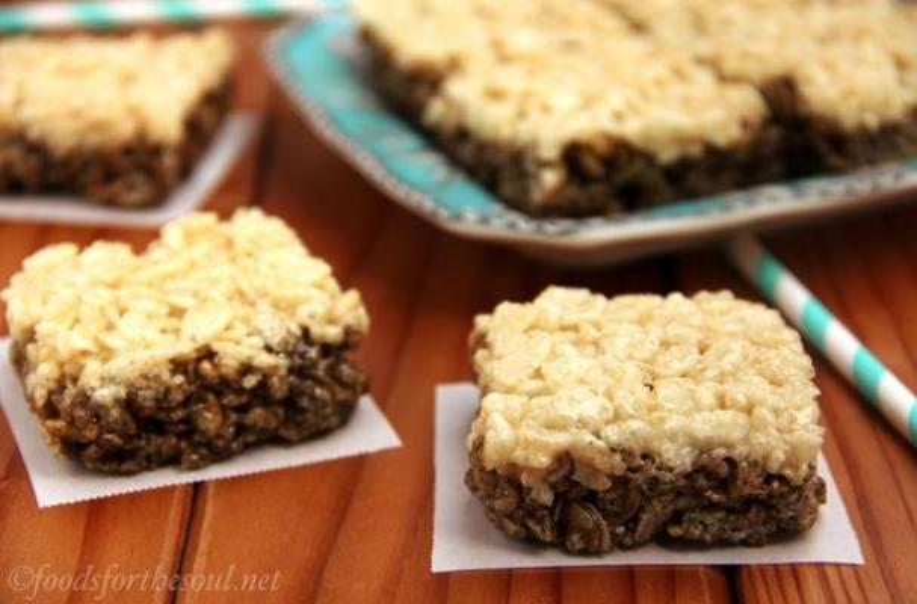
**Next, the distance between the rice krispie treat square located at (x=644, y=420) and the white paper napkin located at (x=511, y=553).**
Around 29 millimeters, point to point.

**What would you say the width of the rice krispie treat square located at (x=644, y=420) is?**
That'd be about 49 millimeters.

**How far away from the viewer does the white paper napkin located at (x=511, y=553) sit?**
306 millimeters, roughly.

